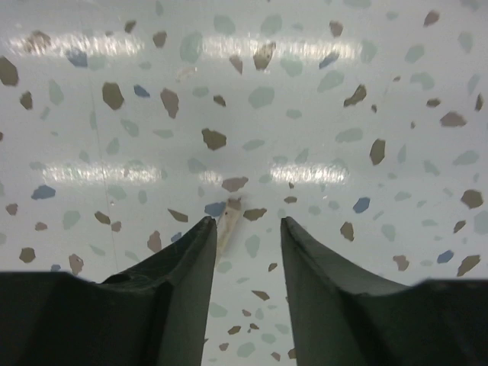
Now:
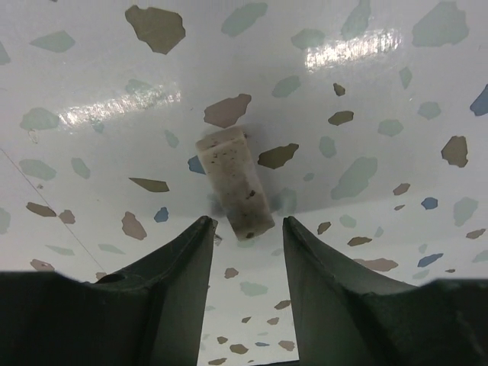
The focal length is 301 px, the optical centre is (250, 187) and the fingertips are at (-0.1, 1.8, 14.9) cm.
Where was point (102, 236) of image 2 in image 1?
[131, 245]
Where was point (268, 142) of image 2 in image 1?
[250, 205]
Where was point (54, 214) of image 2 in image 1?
[109, 222]
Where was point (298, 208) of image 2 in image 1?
[259, 249]
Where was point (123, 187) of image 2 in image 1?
[161, 214]
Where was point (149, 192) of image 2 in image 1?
[175, 220]
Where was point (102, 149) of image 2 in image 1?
[160, 188]
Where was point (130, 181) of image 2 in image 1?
[167, 211]
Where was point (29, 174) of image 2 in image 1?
[109, 194]
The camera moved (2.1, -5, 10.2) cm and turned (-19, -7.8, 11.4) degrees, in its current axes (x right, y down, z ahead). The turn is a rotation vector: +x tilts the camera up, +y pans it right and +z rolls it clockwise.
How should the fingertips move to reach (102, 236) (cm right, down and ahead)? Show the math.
Match in image 1: (131, 245)
Lens distortion: small
Without the rotation = (131, 245) rotated by (19, 7.8, -11.4) degrees = (181, 162)
Parallax in x = 181 - 102 = 79 px
Pixels from centre = 181 - 250 = -69 px
Depth = (focal length × move right - pixels from centre × move ahead) / parallax = (301 × 2.1 - (-69) × 10.2) / 79 = (632.1 - (-703.8)) / 79 = 1335.9 / 79 = 16.9 cm
Right of the camera = (x - centre x) × depth / focal length = (102 - 250) × 16.9 / 301 = -8.3 cm
Down from the camera = (y - centre y) × depth / focal length = (236 - 187) × 16.9 / 301 = 2.8 cm
Offset = (right, down, depth) - fingertips = (-8.3, 2.8, 16.9) - (-0.1, 1.8, 14.9) = (-8.2, 1.0, 2.0) cm
Between the fingers? no
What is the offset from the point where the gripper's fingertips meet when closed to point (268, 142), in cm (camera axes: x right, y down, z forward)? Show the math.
Match in image 1: (250, 205)
Lens distortion: small
Without the rotation = (250, 205) rotated by (19, 7.8, -11.4) degrees = (286, 99)
Parallax in y = 99 - 142 = -43 px
Pixels from centre = 99 - 187 = -88 px
Depth = (focal length × move down - pixels from centre × move ahead) / parallax = (301 × (-5) - (-88) × 10.2) / (-43) = (-1505 - (-897.6)) / (-43) = -607.4 / (-43) = 14.1 cm
Right of the camera = (x - centre x) × depth / focal length = (268 - 250) × 14.1 / 301 = 0.8 cm
Down from the camera = (y - centre y) × depth / focal length = (142 - 187) × 14.1 / 301 = -2.1 cm
Offset = (right, down, depth) - fingertips = (0.8, -2.1, 14.1) - (-0.1, 1.8, 14.9) = (0.9, -3.9, -0.8) cm
Between the fingers? no
